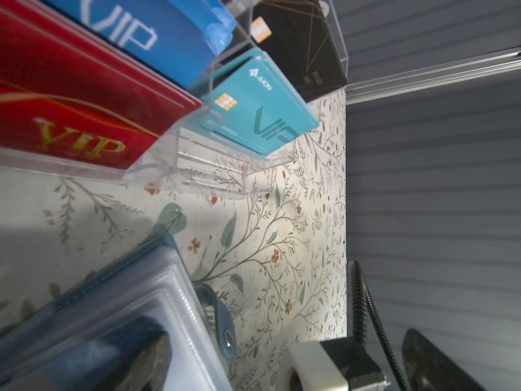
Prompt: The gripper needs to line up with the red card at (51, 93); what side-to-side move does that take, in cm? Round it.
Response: Approximately 7 centimeters to the left.

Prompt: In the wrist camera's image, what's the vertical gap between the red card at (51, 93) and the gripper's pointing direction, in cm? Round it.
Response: 9 centimeters up relative to the gripper axis.

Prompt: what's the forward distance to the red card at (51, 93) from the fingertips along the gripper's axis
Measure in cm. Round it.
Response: Around 2 centimeters forward.

